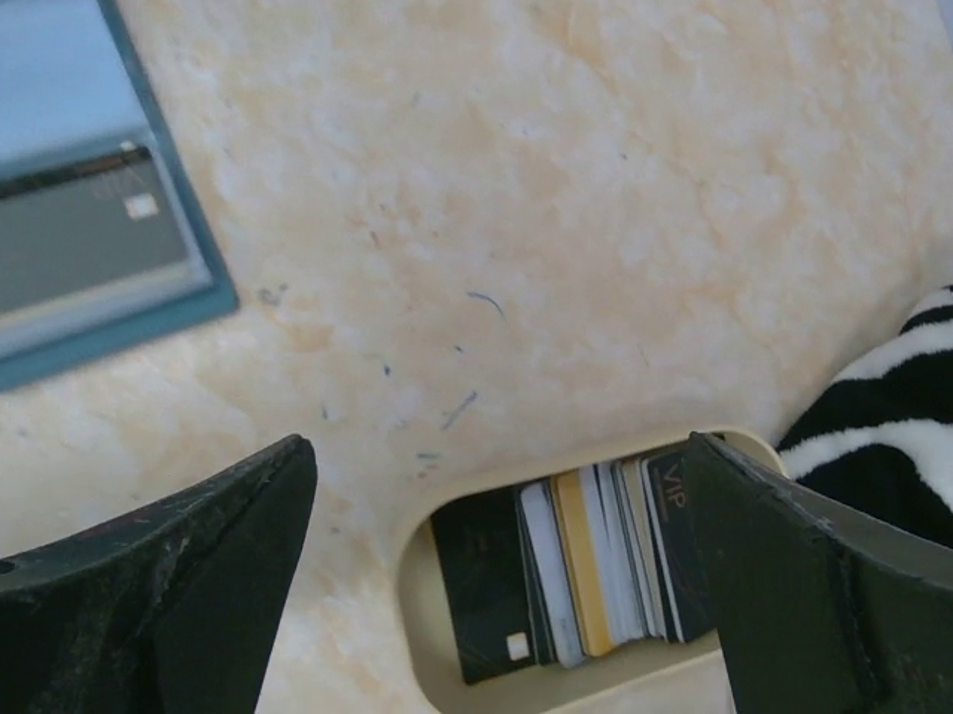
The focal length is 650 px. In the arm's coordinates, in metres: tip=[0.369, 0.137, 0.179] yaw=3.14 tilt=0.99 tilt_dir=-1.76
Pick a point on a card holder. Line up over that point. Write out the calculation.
Card holder: pixel (39, 186)
Where the gripper would land: (412, 437)
Error right in the picture ≈ -0.154 m
Error up in the picture ≈ 0.101 m
Picture right, in the arm's axes = (cos(yaw), sin(yaw)) = (cos(3.14), sin(3.14)) = (-1.000, 0.002)
Picture up, in the arm's axes = (-sin(yaw), cos(yaw)) = (-0.002, -1.000)
Move = error right × picture right + error up × picture up = -0.154 × (-1.000, 0.002) + 0.101 × (-0.002, -1.000) = (0.154, -0.101) m
Target = tip + move = (0.369, 0.137) + (0.154, -0.101) = (0.523, 0.036) m
Distance to move = √(0.154² + (-0.101)²) = 0.184 m
Lined up already (within 0.02 m)? 0.184 ≥ 0.02, so no
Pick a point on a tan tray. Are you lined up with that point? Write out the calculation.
Tan tray: pixel (644, 662)
Where the gripper would land: (412, 437)
Error right in the picture ≈ 0.100 m
Error up in the picture ≈ -0.100 m
Picture right, in the arm's axes = (cos(yaw), sin(yaw)) = (cos(3.14), sin(3.14)) = (-1.000, 0.002)
Picture up, in the arm's axes = (-sin(yaw), cos(yaw)) = (-0.002, -1.000)
Move = error right × picture right + error up × picture up = 0.100 × (-1.000, 0.002) + (-0.100) × (-0.002, -1.000) = (-0.100, 0.100) m
Target = tip + move = (0.369, 0.137) + (-0.100, 0.100) = (0.269, 0.237) m
Distance to move = √((-0.100)² + 0.100²) = 0.141 m
Lined up (within 0.02 m)? 0.141 ≥ 0.02, so no
